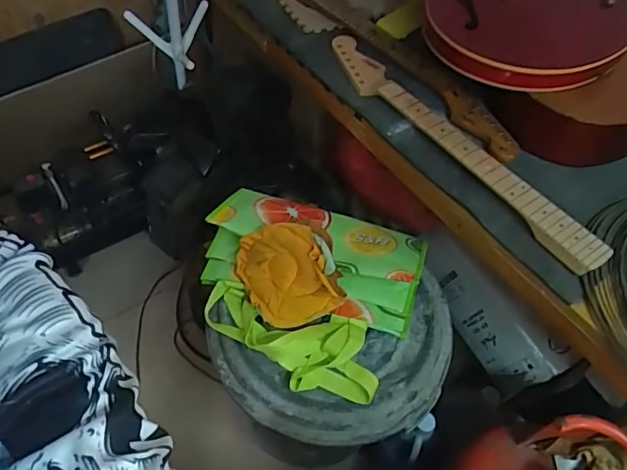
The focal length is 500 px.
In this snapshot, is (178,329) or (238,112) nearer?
(238,112)

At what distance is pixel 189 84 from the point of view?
4.248 feet

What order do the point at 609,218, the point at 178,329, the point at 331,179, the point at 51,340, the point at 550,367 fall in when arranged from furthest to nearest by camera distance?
the point at 178,329
the point at 331,179
the point at 550,367
the point at 609,218
the point at 51,340

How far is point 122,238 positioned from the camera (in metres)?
1.483

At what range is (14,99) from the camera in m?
1.396

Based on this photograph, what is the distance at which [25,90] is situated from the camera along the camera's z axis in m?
1.409

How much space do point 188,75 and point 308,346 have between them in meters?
0.823

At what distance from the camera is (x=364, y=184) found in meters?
1.110

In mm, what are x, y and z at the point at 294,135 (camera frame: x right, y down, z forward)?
(-47, -242, 1214)

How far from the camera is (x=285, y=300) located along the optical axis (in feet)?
2.801

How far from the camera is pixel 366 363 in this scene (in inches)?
32.56

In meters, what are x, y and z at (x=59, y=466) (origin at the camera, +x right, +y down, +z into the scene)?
(-0.111, 0.102, 0.219)

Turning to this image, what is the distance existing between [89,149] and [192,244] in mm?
354

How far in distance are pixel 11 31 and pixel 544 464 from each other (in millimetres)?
1611

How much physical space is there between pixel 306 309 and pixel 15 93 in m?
1.132

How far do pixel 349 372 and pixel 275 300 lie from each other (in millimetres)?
170

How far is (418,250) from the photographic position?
0.910 meters

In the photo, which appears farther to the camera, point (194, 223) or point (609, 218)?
point (194, 223)

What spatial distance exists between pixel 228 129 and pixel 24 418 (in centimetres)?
108.6

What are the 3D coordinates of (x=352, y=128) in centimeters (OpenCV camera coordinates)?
(7.7, -20.7, 97.0)

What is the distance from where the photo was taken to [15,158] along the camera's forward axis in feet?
4.300

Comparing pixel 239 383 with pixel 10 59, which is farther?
pixel 10 59

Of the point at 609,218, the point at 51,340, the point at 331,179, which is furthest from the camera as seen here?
the point at 331,179
